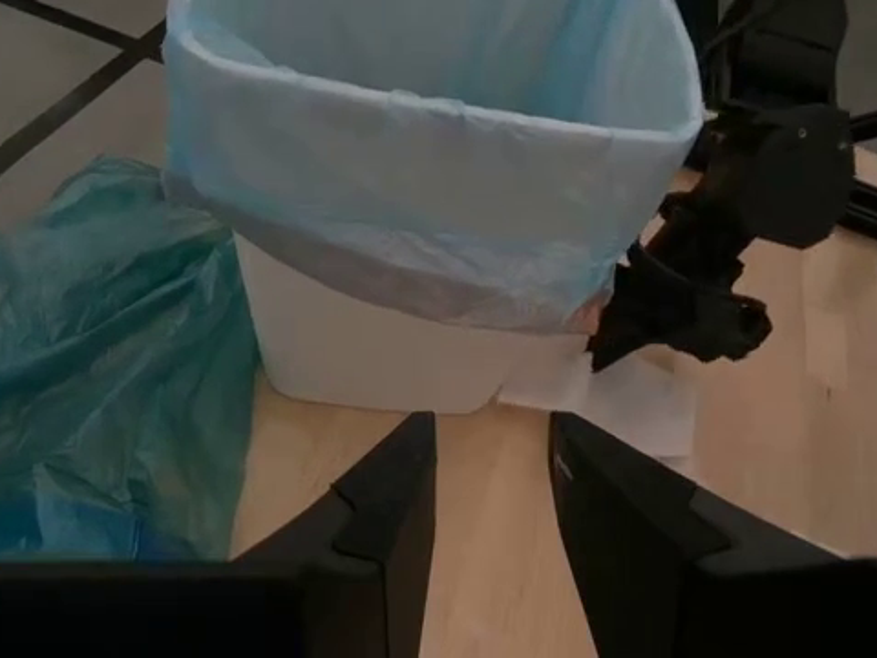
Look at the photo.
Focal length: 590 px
Input: How far in the gripper's pointing direction does the light blue bag at (433, 145) lie beyond the fingertips in centimeters? Number only.
Output: 12.7
Input: Should the TCP slide left or right to align with the light blue bag at (433, 145)?
Output: left
Input: In the tool frame, what's the up-or-down component of the offset to the light blue bag at (433, 145) from the tool axis in centimeters? Number only. Positive means up.
Output: 4.7
